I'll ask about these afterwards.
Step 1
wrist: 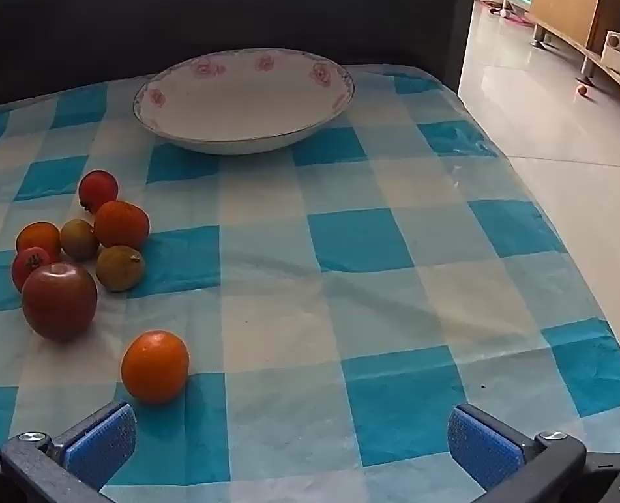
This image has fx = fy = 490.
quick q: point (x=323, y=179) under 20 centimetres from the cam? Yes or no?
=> No
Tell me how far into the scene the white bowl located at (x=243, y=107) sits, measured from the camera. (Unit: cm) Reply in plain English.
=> It's 40.8 centimetres away.
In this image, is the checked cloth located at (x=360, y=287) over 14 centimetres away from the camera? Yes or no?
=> Yes
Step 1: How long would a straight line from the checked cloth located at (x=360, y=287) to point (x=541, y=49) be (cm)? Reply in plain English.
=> That's roughly 185.5 centimetres.
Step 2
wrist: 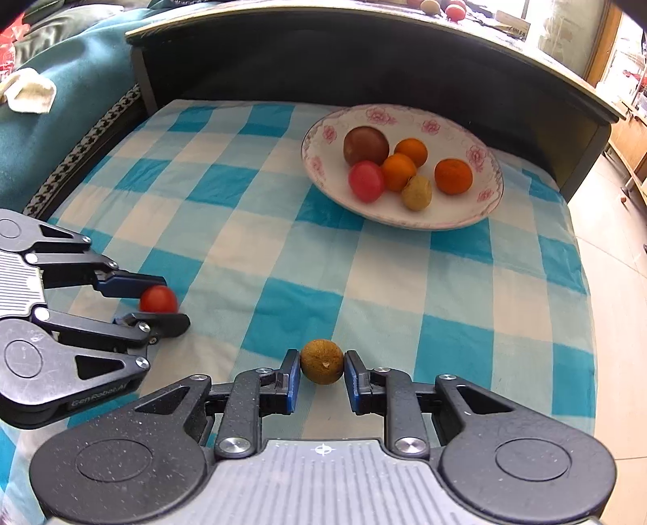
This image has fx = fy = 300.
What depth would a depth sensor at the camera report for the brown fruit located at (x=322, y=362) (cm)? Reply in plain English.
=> It's roughly 13.8 centimetres from the lens.
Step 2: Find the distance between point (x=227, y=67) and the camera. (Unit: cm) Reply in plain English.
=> It's roughly 29.2 centimetres from the lens.
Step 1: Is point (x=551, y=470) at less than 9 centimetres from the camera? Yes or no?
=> Yes
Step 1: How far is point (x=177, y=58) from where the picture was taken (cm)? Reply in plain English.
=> Somewhere near 44.9 centimetres.
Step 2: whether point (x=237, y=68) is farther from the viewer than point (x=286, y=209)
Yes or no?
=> Yes
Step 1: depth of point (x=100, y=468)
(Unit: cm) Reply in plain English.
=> It's roughly 9.4 centimetres from the lens.
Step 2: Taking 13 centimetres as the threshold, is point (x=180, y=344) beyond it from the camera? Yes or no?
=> Yes
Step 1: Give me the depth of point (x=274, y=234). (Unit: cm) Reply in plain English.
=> I'd say 29.8 centimetres.
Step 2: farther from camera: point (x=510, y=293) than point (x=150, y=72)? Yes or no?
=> No
